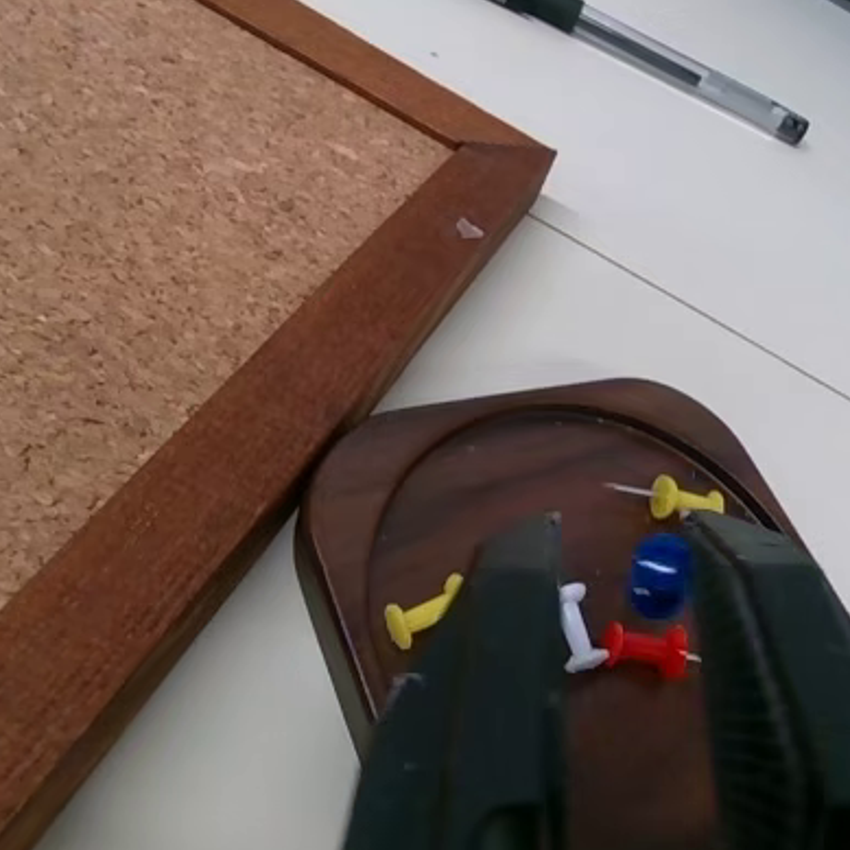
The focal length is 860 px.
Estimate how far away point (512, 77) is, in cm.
23.6
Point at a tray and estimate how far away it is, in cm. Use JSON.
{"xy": [383, 518], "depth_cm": 13.5}
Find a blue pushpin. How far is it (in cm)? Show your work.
Location: (658, 575)
Edge pixels: (658, 534), (658, 621)
Size in pixels = 621 - 534 = 87 px
Real size ~ 1.6 cm
Depth = focal length * real size / size in pixels = 860 * 1.6 / 87 = 15.8 cm
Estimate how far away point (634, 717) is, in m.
0.138
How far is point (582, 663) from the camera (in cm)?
13.6
